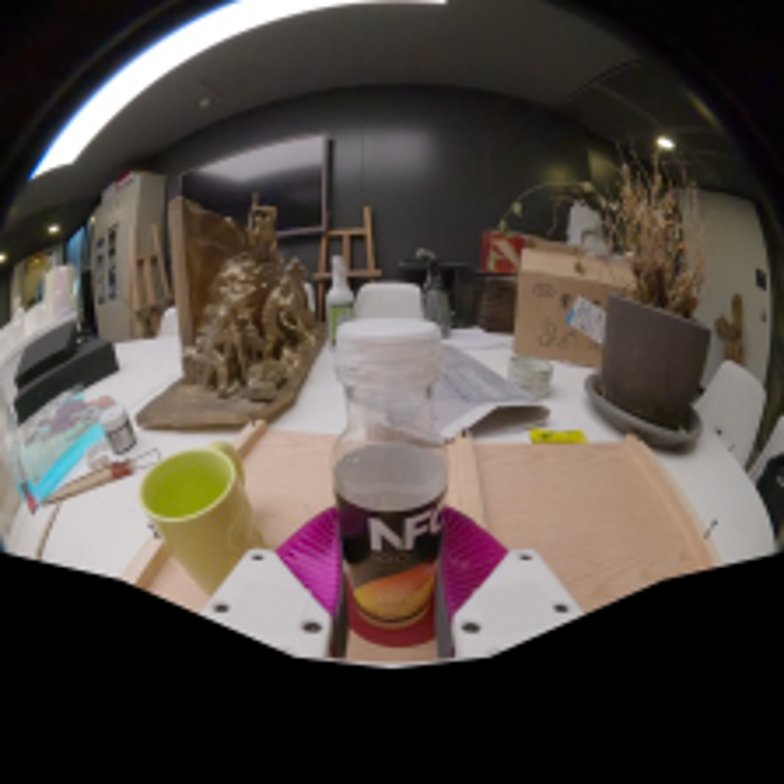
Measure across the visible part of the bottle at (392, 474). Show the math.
Physical span ~ 4.0 cm
Endpoints: (334, 474), (446, 474)
Apparent span = 446 - 334 = 112 px
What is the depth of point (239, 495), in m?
0.178
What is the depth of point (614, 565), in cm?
18.2
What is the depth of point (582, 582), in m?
0.176
